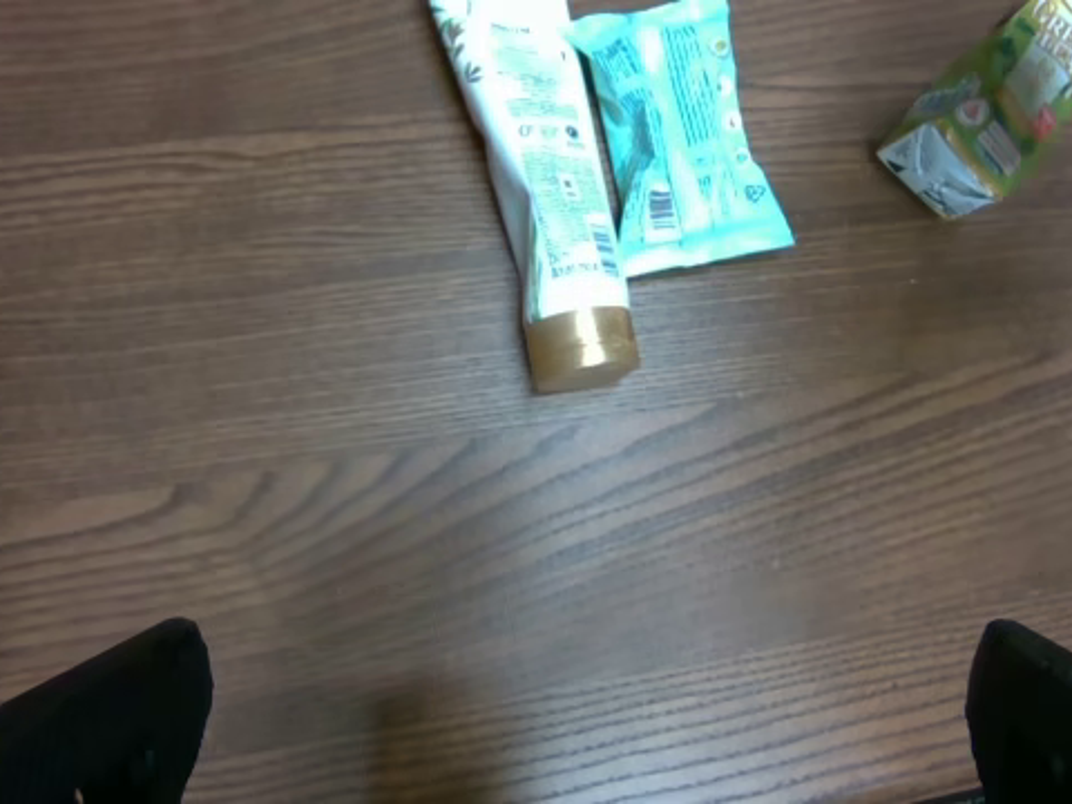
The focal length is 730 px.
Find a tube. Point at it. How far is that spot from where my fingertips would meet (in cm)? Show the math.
Where the fingertips would meet: pixel (569, 660), depth ≈ 9.5 cm
Tube: pixel (512, 54), depth ≈ 33.0 cm
Ahead = object depth − fingertip depth = 33.0 − 9.5 = 23.5 cm
Right of the fingertips ≈ -2.8 cm
Down from the fingertips ≈ -19.3 cm
Distance = √(ahead² + right² + down²) = √(23.5² + (-2.8)² + (-19.3)²) = 30.5 cm
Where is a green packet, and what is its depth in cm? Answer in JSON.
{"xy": [704, 215], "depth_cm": 34.1}
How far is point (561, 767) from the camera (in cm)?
33.1
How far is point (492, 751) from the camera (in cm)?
32.9
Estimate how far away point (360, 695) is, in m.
0.325
